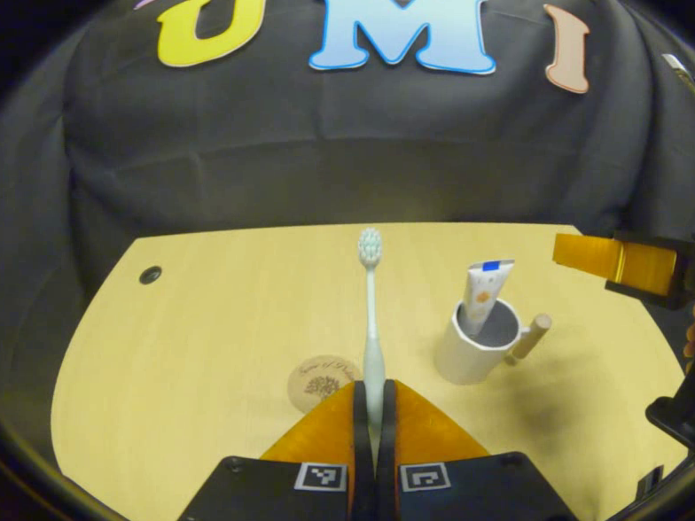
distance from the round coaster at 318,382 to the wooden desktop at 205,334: 20.1 cm
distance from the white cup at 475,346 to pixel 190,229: 74.1 cm
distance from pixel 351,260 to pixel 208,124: 49.2 cm
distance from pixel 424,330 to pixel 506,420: 18.8 cm
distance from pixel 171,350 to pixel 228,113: 55.6 cm
